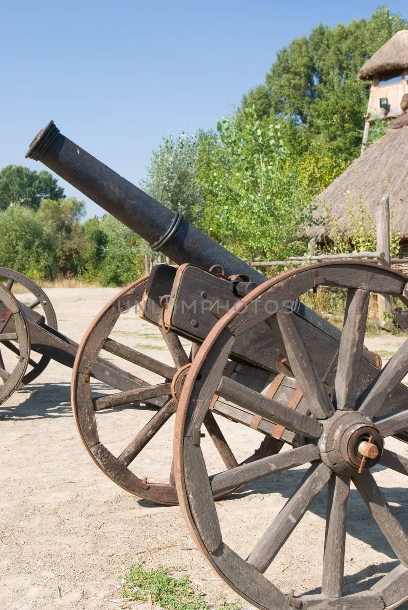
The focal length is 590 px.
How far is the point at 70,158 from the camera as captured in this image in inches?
119

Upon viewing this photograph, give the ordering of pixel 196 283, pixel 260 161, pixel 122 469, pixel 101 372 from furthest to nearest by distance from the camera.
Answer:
1. pixel 260 161
2. pixel 101 372
3. pixel 122 469
4. pixel 196 283

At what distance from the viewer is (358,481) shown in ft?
8.24

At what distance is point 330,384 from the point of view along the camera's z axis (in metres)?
2.87

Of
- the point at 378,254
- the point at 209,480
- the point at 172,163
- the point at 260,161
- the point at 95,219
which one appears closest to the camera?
the point at 209,480

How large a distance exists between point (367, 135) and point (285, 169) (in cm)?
1295

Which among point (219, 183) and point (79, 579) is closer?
point (79, 579)

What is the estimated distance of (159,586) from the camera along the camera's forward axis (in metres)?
2.76

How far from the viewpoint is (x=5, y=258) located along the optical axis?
3472 centimetres

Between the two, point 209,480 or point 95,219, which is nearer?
point 209,480

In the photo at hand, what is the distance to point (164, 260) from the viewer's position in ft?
86.7

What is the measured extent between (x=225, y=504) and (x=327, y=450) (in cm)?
158

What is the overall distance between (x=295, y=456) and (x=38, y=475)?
8.25 feet

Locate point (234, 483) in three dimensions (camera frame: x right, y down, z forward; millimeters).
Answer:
(118, 690, 2305)

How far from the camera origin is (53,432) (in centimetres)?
538

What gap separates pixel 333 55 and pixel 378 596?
42.4 m

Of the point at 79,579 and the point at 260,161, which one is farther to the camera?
the point at 260,161

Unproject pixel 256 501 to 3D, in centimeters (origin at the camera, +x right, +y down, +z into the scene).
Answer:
(35, 128, 388)

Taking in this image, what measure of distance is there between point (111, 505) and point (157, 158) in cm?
2260

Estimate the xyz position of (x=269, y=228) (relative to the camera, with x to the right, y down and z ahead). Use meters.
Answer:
(1.45, -1.67, 13.09)

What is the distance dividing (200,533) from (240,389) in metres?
0.55

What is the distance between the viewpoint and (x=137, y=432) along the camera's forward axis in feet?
17.9

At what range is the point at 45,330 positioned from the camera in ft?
19.3
